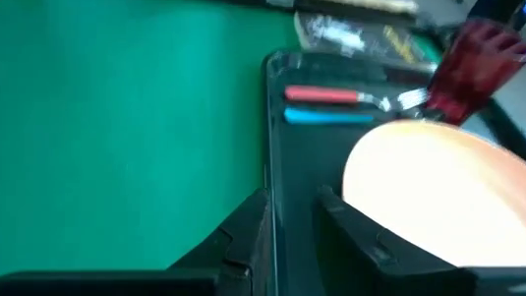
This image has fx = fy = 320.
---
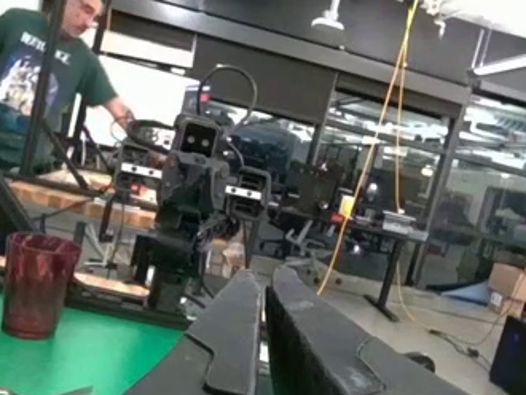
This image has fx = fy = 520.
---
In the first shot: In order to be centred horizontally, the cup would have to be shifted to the left.
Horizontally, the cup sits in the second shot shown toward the left.
